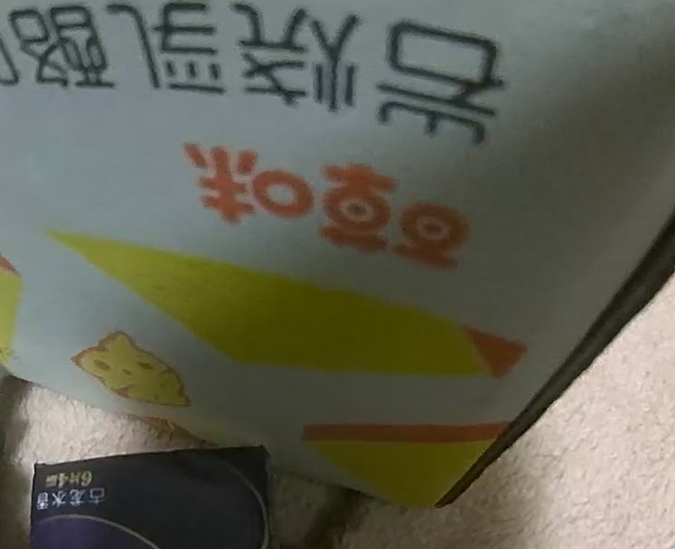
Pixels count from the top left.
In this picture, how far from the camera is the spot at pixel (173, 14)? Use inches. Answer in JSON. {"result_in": 1.4}
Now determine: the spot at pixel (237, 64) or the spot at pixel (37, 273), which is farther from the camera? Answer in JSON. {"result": "spot at pixel (37, 273)"}
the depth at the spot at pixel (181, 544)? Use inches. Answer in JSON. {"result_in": 3.4}
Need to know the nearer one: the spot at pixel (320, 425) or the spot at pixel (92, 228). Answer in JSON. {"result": "spot at pixel (92, 228)"}
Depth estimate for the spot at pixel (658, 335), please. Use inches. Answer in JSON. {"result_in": 5.7}
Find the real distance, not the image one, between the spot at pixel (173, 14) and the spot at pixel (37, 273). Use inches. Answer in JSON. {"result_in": 2.0}
